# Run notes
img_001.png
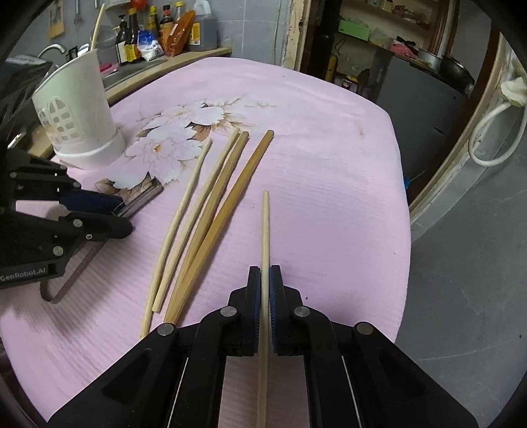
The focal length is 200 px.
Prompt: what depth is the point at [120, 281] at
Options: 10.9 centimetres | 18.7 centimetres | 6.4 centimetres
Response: 10.9 centimetres

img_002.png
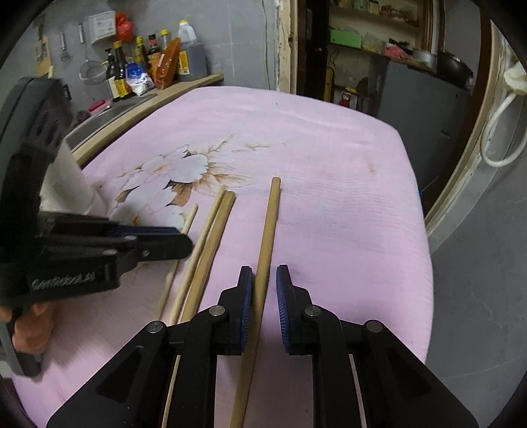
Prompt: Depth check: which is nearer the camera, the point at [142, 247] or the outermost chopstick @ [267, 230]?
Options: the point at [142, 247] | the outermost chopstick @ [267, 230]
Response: the point at [142, 247]

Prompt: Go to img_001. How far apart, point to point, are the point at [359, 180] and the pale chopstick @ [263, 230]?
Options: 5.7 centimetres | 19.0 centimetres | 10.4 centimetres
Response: 10.4 centimetres

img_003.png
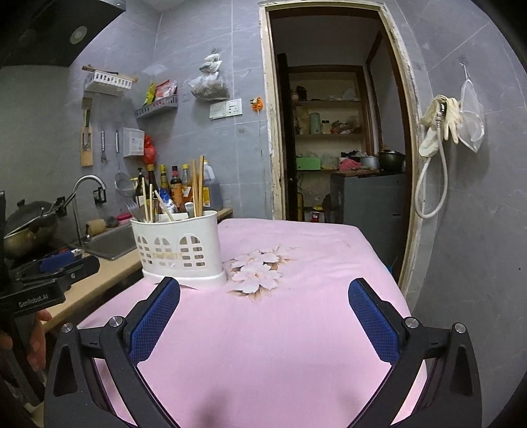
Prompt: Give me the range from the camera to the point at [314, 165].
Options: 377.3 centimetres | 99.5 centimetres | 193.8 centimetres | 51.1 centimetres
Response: 193.8 centimetres

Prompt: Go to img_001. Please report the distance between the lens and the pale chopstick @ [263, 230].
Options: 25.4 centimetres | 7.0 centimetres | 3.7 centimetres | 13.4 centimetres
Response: 13.4 centimetres

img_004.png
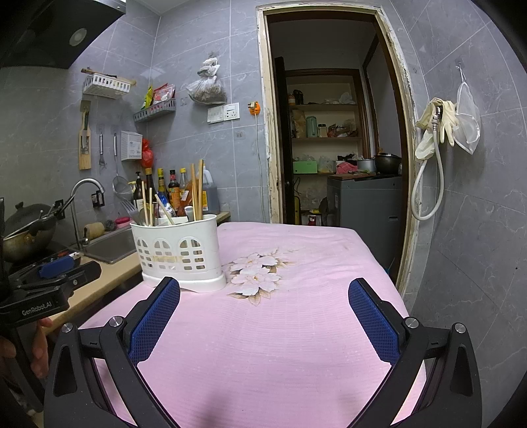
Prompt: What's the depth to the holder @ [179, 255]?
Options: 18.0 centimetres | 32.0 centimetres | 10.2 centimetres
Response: 32.0 centimetres

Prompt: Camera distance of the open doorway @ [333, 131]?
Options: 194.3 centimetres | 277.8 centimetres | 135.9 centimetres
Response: 194.3 centimetres

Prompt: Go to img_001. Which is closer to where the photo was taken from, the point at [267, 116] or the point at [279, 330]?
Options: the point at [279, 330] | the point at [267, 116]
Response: the point at [279, 330]

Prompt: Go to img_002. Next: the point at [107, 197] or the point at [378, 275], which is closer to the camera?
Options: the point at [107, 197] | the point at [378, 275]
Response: the point at [378, 275]

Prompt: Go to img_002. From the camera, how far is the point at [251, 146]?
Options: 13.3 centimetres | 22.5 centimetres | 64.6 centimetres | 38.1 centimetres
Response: 22.5 centimetres

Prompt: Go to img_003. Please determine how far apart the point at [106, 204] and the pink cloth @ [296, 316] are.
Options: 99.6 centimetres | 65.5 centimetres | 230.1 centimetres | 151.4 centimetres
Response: 99.6 centimetres

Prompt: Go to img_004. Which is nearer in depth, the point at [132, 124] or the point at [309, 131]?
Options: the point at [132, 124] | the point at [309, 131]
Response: the point at [132, 124]

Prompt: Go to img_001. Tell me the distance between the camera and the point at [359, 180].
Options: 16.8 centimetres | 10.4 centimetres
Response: 16.8 centimetres

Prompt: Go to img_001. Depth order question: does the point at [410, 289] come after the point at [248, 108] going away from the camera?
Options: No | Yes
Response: Yes

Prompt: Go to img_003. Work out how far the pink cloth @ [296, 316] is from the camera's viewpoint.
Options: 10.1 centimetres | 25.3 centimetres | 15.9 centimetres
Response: 25.3 centimetres

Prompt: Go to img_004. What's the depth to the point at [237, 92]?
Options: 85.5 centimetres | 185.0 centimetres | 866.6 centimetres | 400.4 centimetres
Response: 85.5 centimetres

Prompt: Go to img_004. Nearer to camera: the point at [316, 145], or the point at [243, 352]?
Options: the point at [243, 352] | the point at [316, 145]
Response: the point at [243, 352]

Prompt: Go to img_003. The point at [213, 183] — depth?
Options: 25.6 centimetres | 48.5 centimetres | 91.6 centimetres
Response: 91.6 centimetres

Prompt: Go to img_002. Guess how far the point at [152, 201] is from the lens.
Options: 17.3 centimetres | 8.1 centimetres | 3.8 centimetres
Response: 17.3 centimetres

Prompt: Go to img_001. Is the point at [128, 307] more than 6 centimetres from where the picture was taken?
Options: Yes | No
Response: Yes

